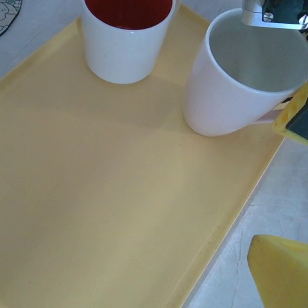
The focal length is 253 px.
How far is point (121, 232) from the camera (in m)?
0.231
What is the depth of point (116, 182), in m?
0.246
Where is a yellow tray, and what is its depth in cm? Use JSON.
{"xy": [78, 193], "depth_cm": 24.0}
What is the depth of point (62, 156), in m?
0.251
